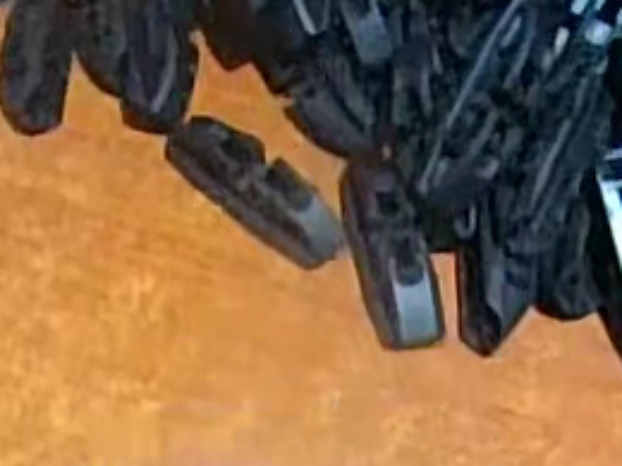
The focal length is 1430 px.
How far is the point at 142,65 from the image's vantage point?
498 mm

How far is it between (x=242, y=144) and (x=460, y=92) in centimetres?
7.6

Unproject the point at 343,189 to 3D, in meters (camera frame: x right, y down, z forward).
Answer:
(0.011, -0.015, 0.489)

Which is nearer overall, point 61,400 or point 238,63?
point 61,400

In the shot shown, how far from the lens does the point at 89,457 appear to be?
0.426 metres

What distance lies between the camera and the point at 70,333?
1.488ft

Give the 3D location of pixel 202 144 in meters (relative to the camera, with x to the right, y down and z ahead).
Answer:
(-0.037, -0.030, 0.490)

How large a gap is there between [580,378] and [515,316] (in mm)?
27

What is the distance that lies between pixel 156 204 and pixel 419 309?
101 millimetres

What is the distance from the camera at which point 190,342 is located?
453mm

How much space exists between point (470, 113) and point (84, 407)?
0.152 metres

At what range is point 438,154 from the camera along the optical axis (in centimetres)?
45.6

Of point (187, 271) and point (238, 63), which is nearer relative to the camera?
point (187, 271)

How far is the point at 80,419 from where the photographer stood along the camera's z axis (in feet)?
1.425

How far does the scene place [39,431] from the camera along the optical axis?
17.00 inches

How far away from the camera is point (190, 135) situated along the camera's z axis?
49.3 centimetres

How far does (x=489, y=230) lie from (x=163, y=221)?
0.111 metres

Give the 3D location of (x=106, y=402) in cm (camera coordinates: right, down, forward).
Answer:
(-6.3, 5.2, 43.8)

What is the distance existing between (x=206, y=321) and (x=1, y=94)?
0.393 ft

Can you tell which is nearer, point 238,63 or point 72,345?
point 72,345

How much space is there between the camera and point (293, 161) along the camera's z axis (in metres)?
0.493
